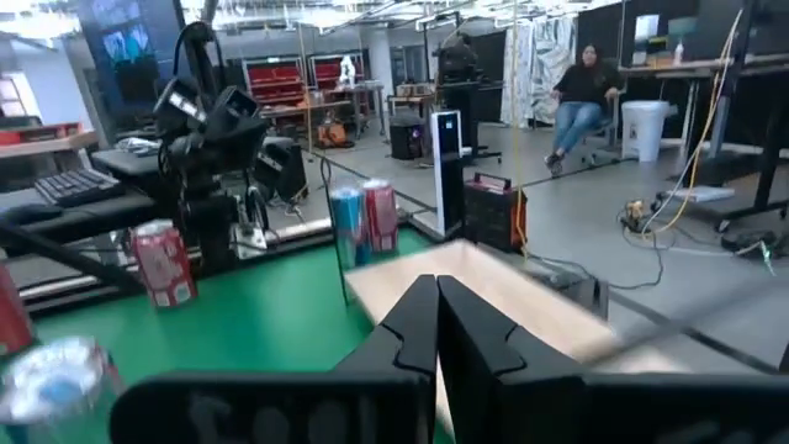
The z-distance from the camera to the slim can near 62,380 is twenty-five centimetres.
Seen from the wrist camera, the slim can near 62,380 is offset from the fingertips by twenty-three centimetres left.
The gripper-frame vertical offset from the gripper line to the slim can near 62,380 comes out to thirteen centimetres down.
